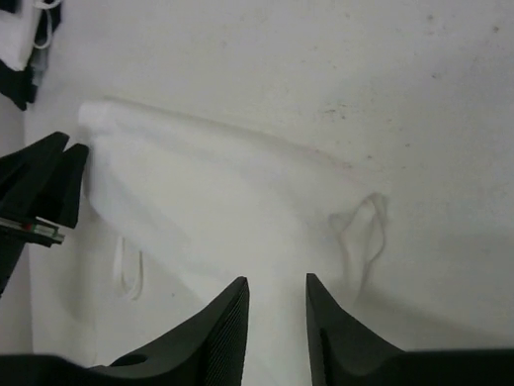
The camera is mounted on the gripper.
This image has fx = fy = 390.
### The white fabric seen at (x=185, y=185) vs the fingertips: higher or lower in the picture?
higher

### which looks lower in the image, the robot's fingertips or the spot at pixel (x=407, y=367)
the spot at pixel (x=407, y=367)

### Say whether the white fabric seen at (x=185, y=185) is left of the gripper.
yes

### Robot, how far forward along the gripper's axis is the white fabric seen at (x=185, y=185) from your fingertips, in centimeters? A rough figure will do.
roughly 13cm

